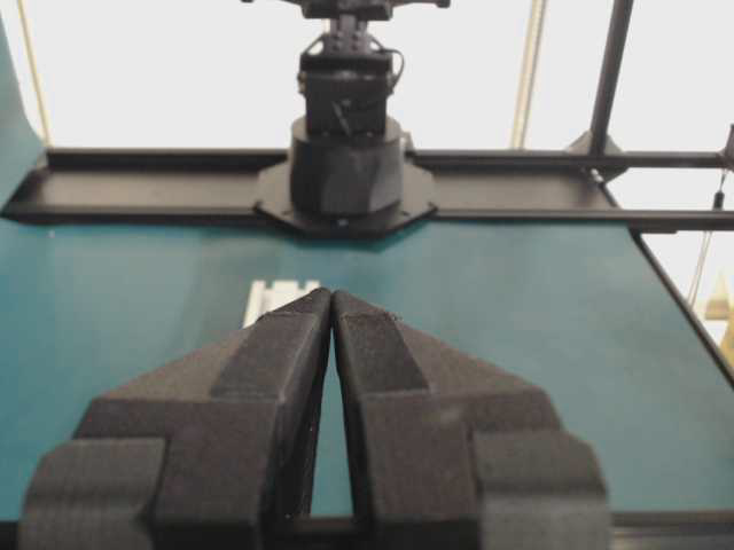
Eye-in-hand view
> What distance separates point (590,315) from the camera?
26.0 in
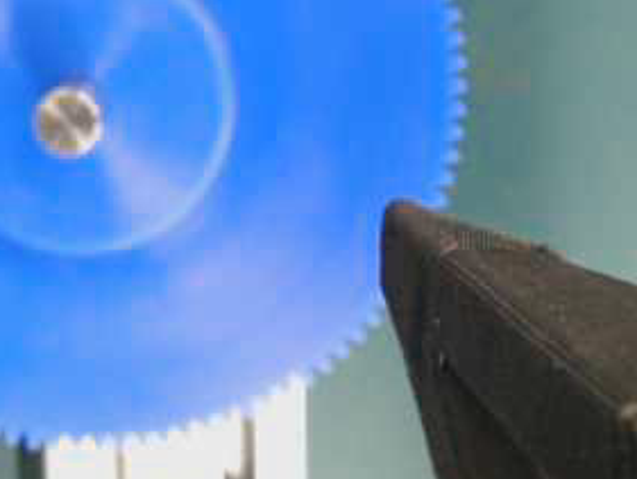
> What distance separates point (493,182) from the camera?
13.7 in
